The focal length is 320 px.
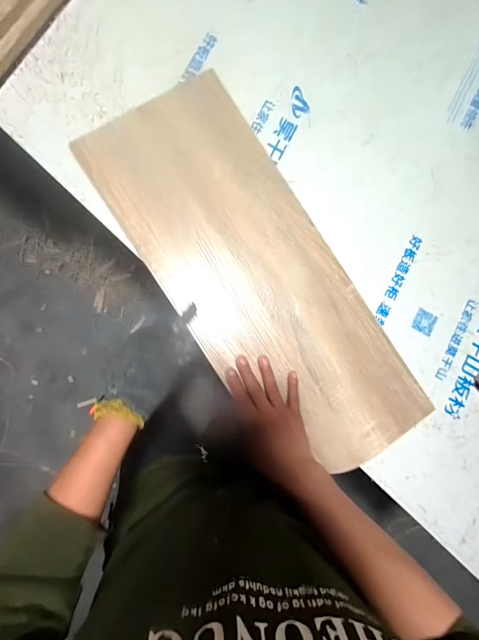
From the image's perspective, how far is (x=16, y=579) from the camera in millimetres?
262

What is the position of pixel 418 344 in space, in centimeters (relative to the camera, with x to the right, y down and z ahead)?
(27.4, 3.7, 49.7)

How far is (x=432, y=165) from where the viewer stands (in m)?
0.511

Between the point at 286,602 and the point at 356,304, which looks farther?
the point at 356,304

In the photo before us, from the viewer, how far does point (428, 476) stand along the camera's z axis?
0.483 m

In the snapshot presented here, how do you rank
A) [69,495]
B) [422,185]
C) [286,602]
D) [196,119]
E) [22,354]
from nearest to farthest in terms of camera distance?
[286,602] < [69,495] < [196,119] < [422,185] < [22,354]

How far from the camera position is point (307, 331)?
1.517 ft

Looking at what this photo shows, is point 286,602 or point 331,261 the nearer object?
point 286,602

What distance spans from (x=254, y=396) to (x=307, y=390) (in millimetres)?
78

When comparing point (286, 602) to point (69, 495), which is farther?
point (69, 495)

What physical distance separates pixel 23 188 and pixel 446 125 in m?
1.348

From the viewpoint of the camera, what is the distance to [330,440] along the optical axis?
454mm

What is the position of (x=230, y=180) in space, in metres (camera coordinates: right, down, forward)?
(-0.013, -0.197, 0.459)

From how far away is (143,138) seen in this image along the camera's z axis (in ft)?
1.494

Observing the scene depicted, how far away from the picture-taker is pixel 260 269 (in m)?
0.461

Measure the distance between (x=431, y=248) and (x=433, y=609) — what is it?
445mm

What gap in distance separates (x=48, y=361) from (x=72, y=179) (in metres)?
0.961

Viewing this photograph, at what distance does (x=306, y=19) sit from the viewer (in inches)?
19.85

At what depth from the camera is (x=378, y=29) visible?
1.684 ft

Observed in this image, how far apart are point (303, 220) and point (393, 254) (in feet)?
0.515

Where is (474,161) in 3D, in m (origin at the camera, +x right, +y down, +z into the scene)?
(0.376, -0.254, 0.519)

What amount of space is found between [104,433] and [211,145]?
396 millimetres

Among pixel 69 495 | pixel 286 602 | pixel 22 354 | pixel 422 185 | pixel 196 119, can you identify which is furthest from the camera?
pixel 22 354
